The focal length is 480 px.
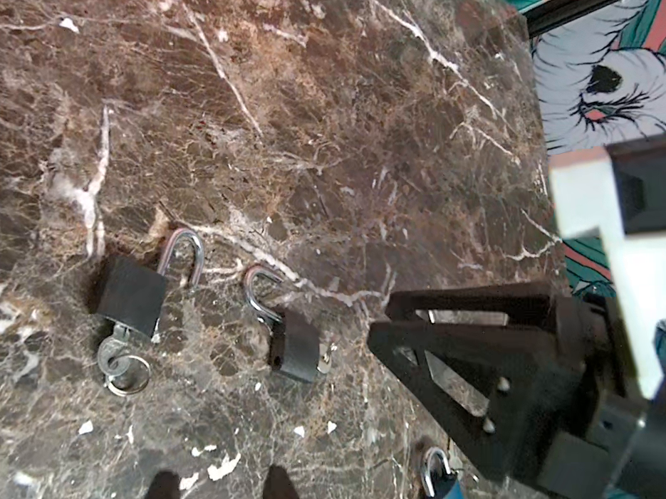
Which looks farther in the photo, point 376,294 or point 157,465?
point 376,294

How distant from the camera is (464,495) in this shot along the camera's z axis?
0.423 m

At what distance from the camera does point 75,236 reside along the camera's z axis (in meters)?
0.196

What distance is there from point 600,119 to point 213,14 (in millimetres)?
635

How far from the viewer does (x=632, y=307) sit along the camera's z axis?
21.9 cm

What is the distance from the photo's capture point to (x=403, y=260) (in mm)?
405

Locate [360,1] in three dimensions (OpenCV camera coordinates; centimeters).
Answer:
(2.0, -19.7, 41.3)

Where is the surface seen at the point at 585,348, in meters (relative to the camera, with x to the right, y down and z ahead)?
(0.099, 0.037, 0.232)

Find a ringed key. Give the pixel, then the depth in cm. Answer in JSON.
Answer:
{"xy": [124, 363], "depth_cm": 20.2}

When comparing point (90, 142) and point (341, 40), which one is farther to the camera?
point (341, 40)

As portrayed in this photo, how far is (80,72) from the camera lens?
0.206 m

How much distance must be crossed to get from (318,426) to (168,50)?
0.741 ft

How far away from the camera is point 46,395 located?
7.06 inches

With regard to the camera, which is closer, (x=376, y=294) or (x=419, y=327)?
(x=419, y=327)

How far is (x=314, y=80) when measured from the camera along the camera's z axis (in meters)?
0.349

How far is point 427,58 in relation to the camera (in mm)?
493

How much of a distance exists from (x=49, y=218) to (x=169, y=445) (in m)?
0.115

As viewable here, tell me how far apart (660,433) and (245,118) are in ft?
0.771
